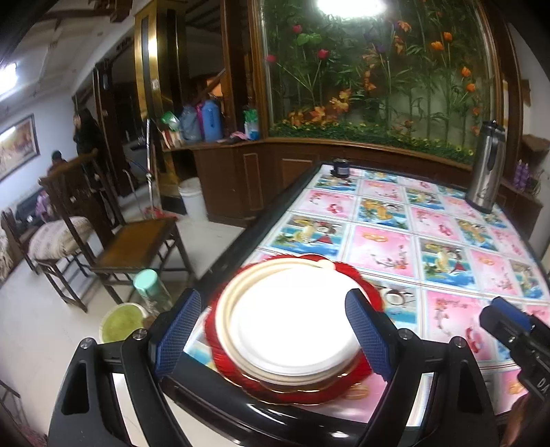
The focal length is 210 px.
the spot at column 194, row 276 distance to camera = 1303 millimeters
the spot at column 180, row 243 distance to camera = 1147 millimeters
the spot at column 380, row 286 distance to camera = 288 millimeters
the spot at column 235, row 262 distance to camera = 361 millimeters
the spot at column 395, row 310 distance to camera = 247 millimeters
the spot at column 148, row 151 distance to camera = 1730 millimeters
